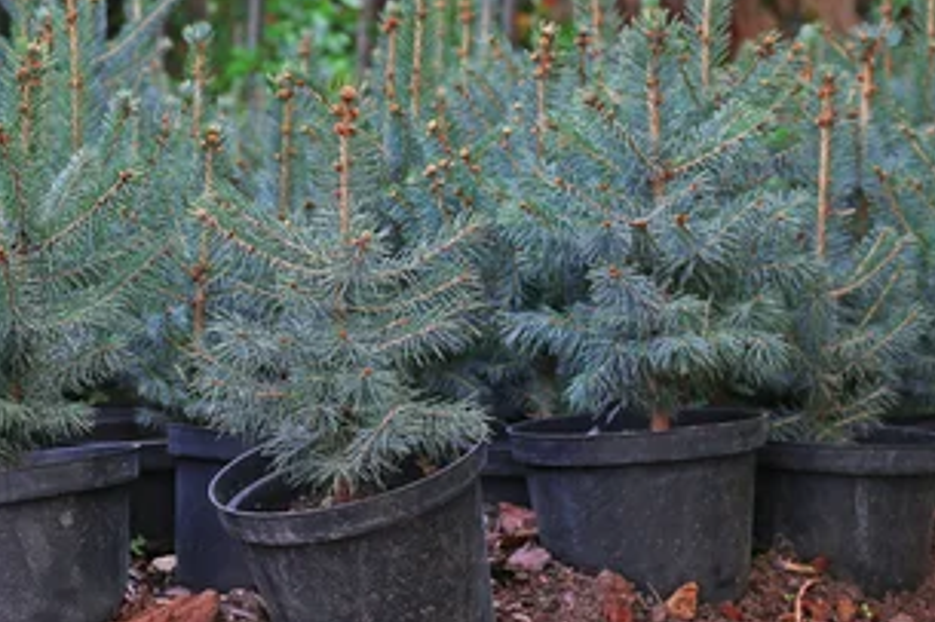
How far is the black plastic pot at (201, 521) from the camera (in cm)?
277.5
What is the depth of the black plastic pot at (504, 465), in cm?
300.8
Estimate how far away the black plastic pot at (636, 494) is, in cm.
265.4
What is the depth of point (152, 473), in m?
2.959
